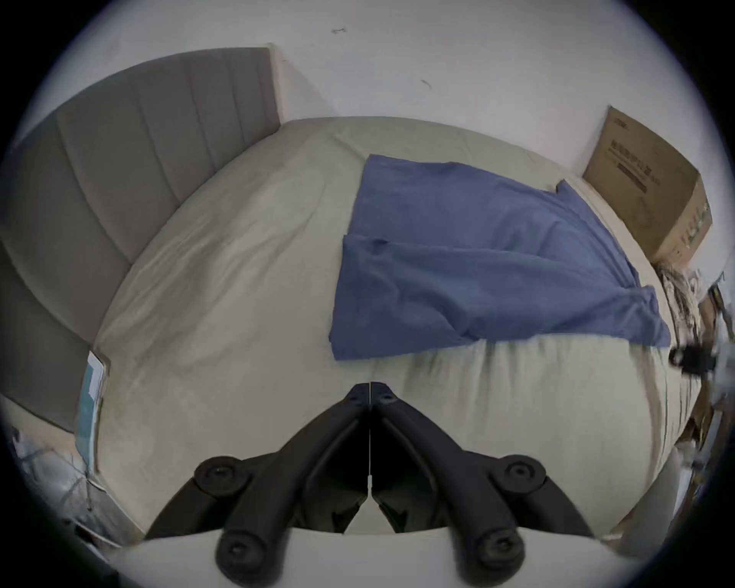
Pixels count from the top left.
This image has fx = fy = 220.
Q1. Compute the depth of the spot at pixel 554,355 in camera coordinates. Report lengths in inches.
A1. around 6.5 inches

Q2. Compute the depth of the spot at pixel 315,399 in camera coordinates. Report lengths in inches.
A2. around 5.9 inches

Q3. Compute the depth of the spot at pixel 321,215 in camera coordinates. Report lengths in inches.
A3. around 10.6 inches

Q4. Compute the depth of the spot at pixel 256,218 in camera coordinates. Report lengths in inches.
A4. around 10.7 inches

Q5. Compute the depth of the spot at pixel 502,392 in camera coordinates. Report lengths in inches.
A5. around 5.9 inches

Q6. Compute the depth of the spot at pixel 302,257 in camera coordinates. Report lengths in inches.
A6. around 8.9 inches

